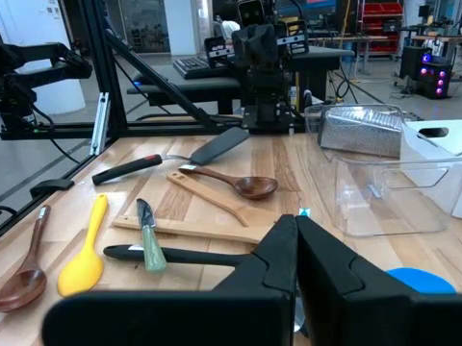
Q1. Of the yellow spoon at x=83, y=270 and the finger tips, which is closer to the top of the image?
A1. the finger tips

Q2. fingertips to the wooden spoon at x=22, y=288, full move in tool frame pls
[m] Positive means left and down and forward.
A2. [+0.25, +0.16, +0.15]

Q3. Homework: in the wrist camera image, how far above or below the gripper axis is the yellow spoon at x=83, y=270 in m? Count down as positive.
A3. +0.16

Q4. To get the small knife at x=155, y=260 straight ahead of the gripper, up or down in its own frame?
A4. down

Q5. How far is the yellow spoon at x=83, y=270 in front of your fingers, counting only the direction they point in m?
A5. 0.18

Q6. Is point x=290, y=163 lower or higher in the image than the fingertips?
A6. higher

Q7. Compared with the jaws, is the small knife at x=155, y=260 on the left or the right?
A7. left

